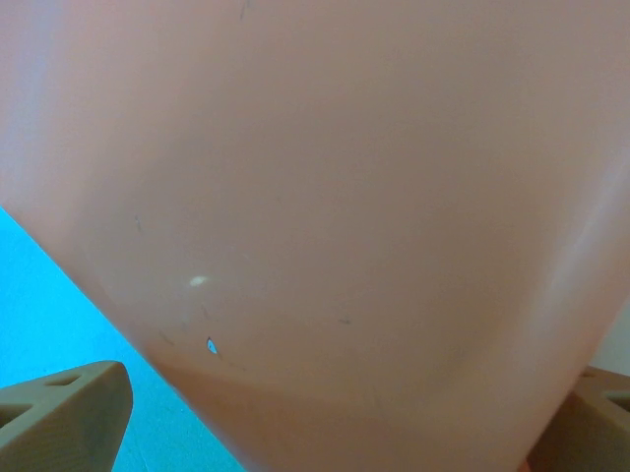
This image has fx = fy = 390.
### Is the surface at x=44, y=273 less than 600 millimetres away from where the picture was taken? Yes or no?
yes

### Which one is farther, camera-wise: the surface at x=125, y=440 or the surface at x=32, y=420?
the surface at x=125, y=440

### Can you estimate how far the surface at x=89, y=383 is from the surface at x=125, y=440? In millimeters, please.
153 millimetres

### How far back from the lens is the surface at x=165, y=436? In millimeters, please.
186 millimetres

